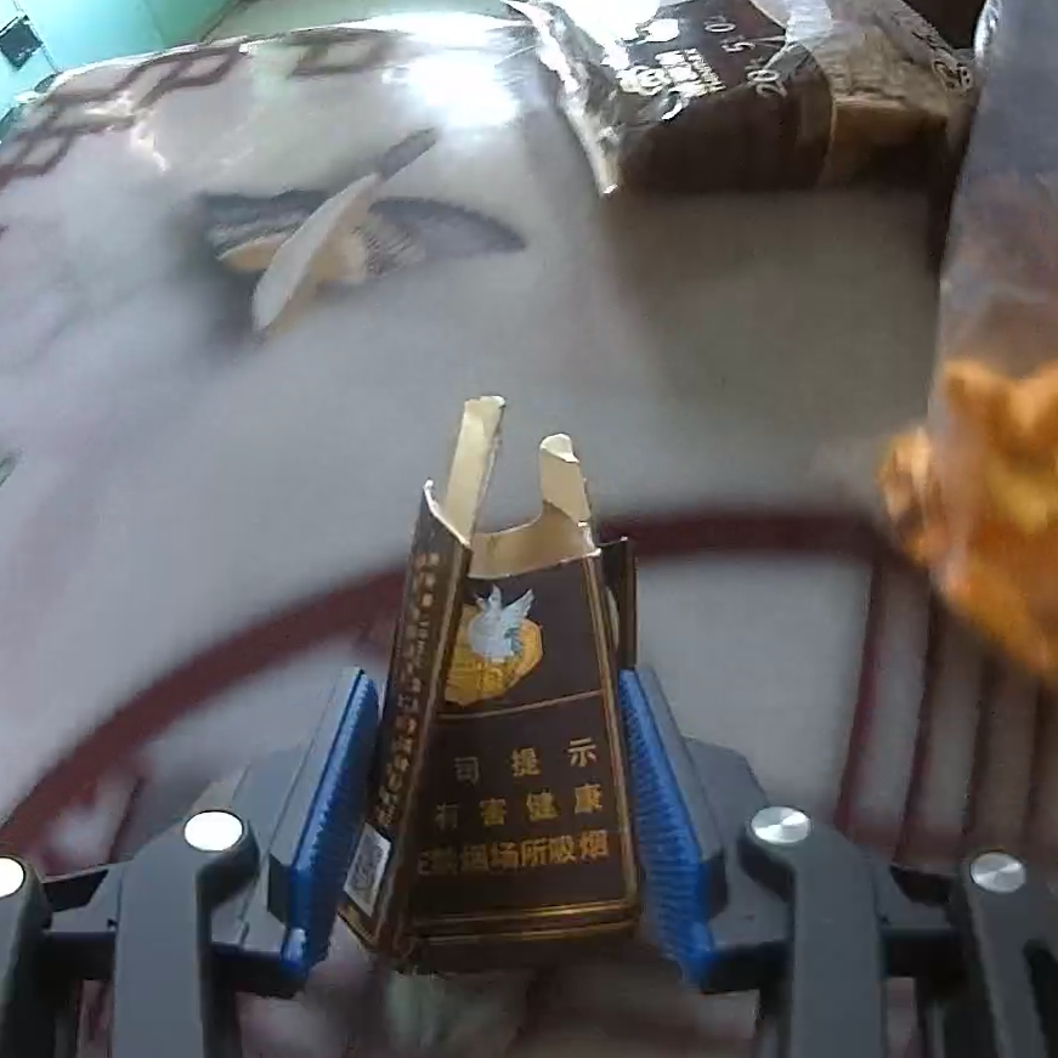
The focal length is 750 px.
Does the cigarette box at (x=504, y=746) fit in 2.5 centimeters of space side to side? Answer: no
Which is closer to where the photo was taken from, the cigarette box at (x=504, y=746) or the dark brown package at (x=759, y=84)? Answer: the cigarette box
